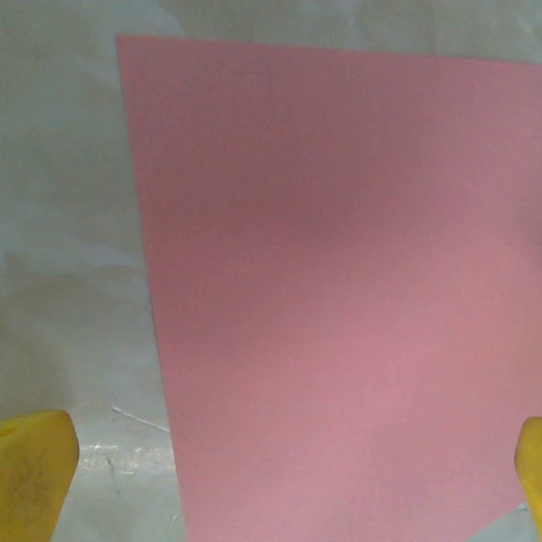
Q: With 10 cm more along my pointing direction, would I still be short of the paper at (368,282)? Format: JSON
A: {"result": false}
Q: The paper at (368,282) right of the gripper? Format: JSON
A: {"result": true}
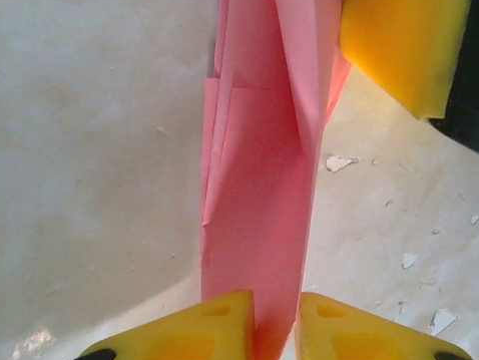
Q: With 5 cm more along my pointing direction, would I still be short of the paper at (260,174)? Format: JSON
A: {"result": false}
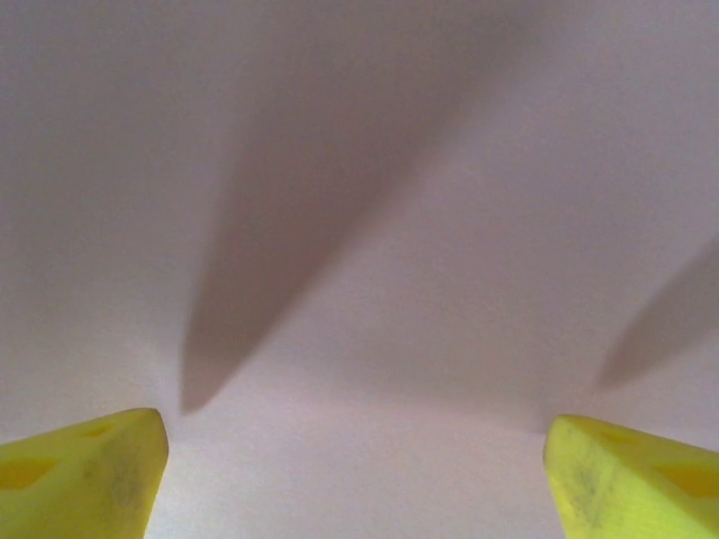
Q: With 2 cm more along my pointing direction, would I still be short of the pale pink paper at (360,225)? Format: JSON
A: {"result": false}
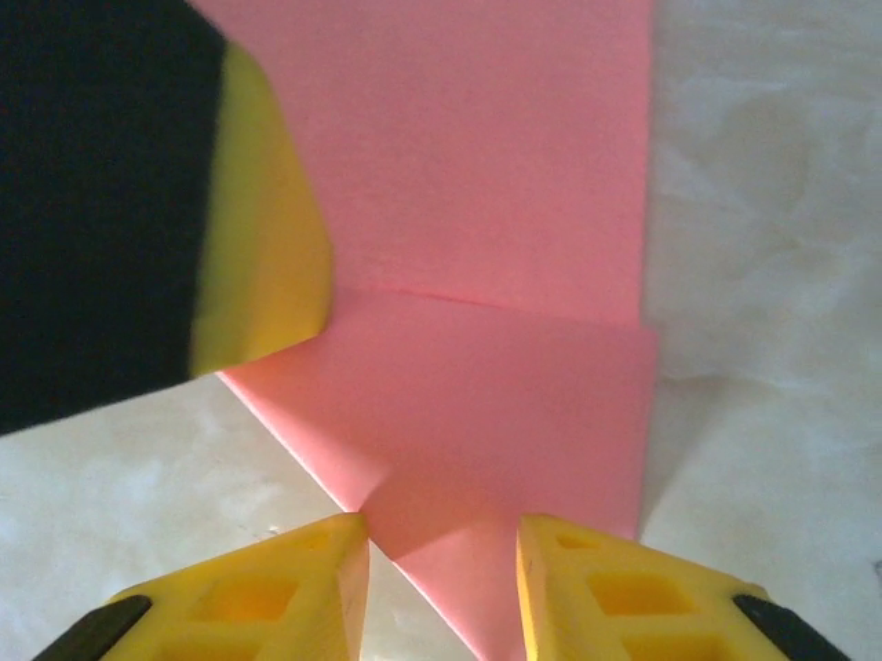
Q: With 4 cm more along my pointing direction, would I still be short of the paper at (496,386)? Format: JSON
A: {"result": false}
